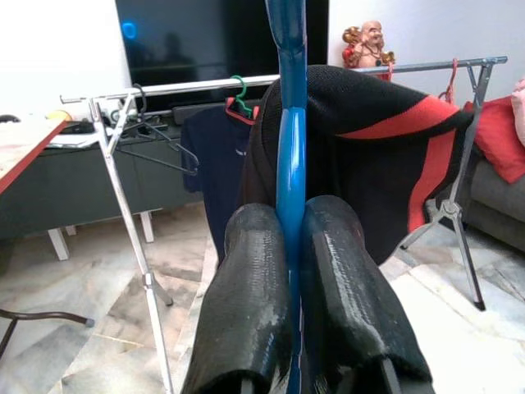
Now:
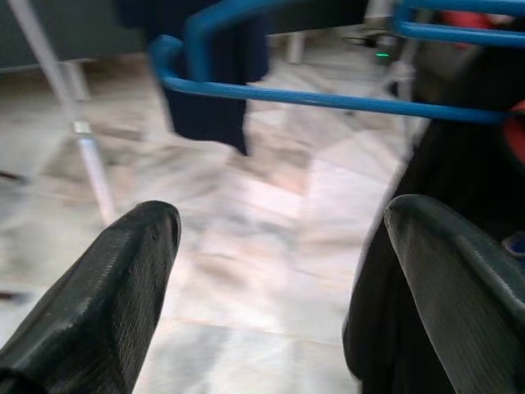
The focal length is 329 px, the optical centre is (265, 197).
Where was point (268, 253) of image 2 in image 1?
out of view
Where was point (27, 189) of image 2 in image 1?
[92, 331]
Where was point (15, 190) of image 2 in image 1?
[82, 332]
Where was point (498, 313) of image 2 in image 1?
on the gripper
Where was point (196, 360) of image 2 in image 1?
out of view
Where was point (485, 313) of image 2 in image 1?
on the gripper
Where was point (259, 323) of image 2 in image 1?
out of view
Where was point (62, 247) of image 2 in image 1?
out of view
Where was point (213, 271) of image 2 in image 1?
out of view
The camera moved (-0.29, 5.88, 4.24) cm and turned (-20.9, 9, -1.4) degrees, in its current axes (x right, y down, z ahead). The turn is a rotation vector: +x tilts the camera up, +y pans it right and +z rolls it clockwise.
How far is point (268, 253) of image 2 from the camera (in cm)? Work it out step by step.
Same point in image 1: out of view, so can't triangulate
Depth ~ 95.3 cm
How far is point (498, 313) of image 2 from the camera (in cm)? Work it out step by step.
Same point in image 1: it moves with the camera, so can't triangulate
Depth ~ 5.8 cm
